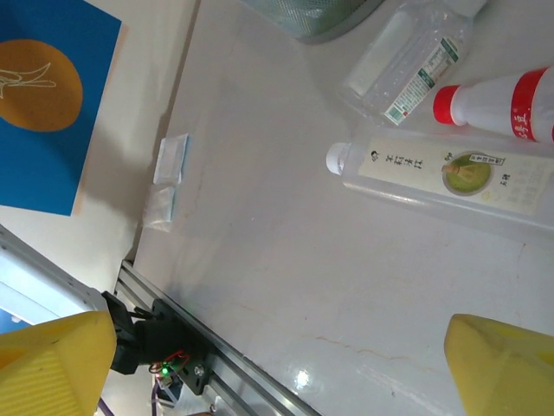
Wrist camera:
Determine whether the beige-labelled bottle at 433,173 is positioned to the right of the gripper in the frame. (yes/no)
Yes
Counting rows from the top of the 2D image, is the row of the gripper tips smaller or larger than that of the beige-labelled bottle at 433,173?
Larger
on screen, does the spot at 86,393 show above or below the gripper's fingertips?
Below
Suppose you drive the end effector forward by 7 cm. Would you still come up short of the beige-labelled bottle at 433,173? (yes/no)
Yes
